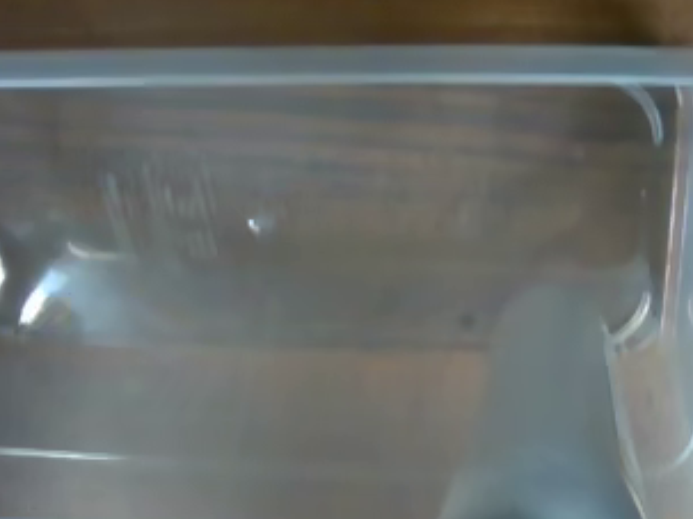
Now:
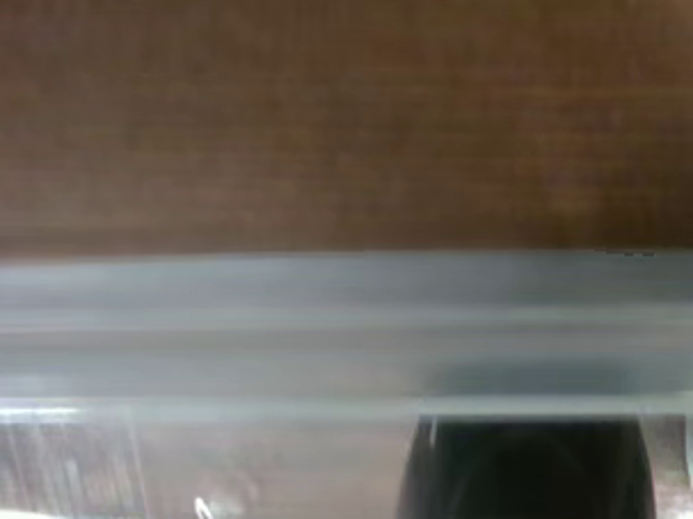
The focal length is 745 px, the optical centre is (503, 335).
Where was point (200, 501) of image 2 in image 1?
[250, 221]
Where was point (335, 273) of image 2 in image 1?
[327, 62]
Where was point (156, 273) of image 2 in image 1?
[212, 60]
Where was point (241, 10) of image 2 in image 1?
out of view
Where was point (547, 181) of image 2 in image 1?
[463, 0]
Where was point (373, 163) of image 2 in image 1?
out of view
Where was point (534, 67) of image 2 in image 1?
out of view
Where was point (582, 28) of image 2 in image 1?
out of view
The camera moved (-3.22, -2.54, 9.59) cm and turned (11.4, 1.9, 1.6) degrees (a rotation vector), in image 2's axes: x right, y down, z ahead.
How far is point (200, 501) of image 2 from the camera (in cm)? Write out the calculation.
Same point in image 1: (250, 221)
Lens distortion: small
Without the rotation = (250, 221) rotated by (-11.4, -1.9, -1.6) degrees = (224, 377)
Parallax in y = 377 - 501 = -124 px
Pixels from centre = 377 - 335 = 42 px
Depth = (focal length * move down - pixels from centre * move ahead) / parallax = (745 * (-2.54) - 42 * 9.59) / (-124) = (-1892.3 - 402.78) / (-124) = -2295.08 / (-124) = 18.5 cm
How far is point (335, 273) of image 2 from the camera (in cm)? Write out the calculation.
Same point in image 1: (327, 62)
Lens distortion: small
Without the rotation = (327, 62) rotated by (-11.4, -1.9, -1.6) degrees = (305, 224)
Parallax in y = 224 - 273 = -49 px
Pixels from centre = 224 - 335 = -111 px
Depth = (focal length * move down - pixels from centre * move ahead) / parallax = (745 * (-2.54) - (-111) * 9.59) / (-49) = (-1892.3 - (-1064.49)) / (-49) = -827.81 / (-49) = 16.9 cm
